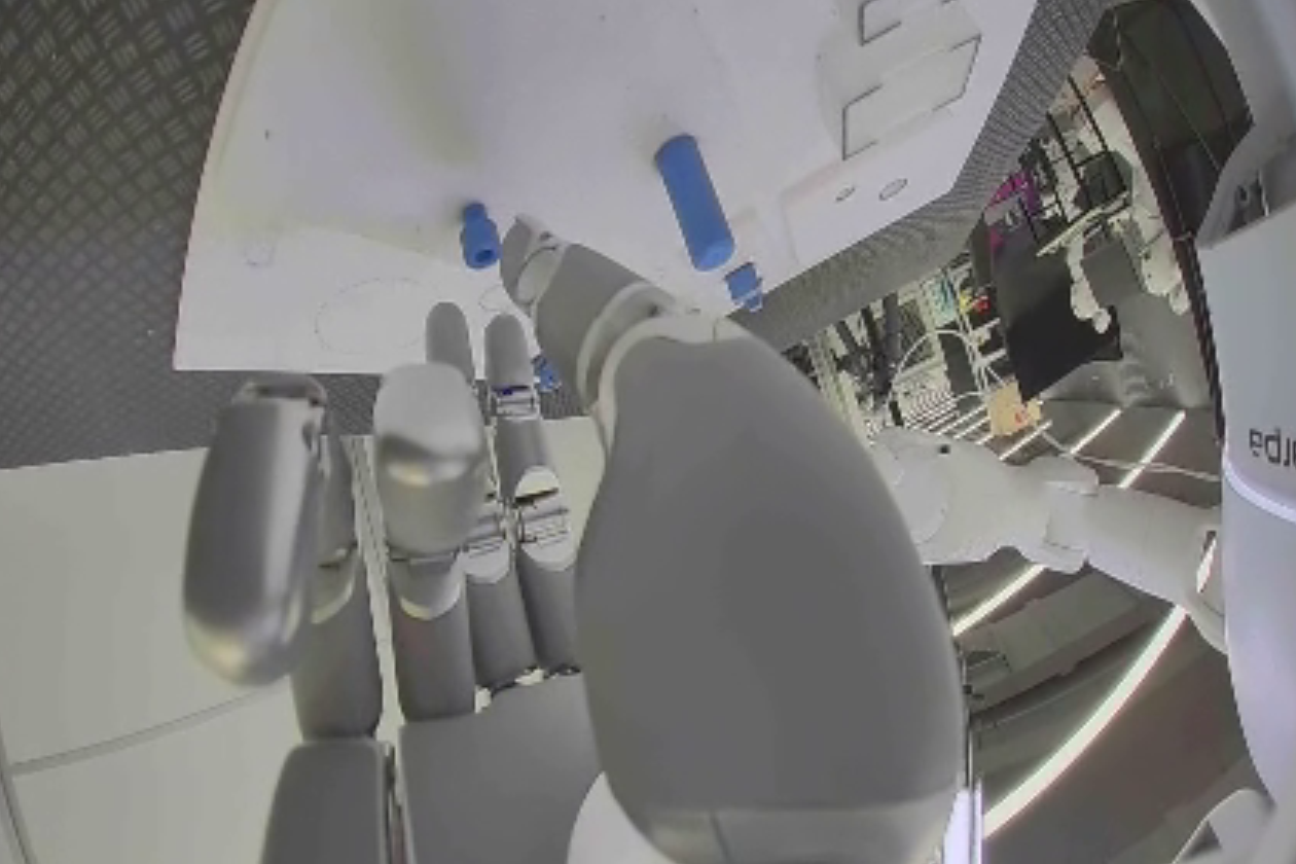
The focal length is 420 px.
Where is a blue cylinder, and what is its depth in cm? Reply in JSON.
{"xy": [686, 177], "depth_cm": 13.6}
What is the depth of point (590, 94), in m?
0.12
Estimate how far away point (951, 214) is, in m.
0.34
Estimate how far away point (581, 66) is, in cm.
10.8
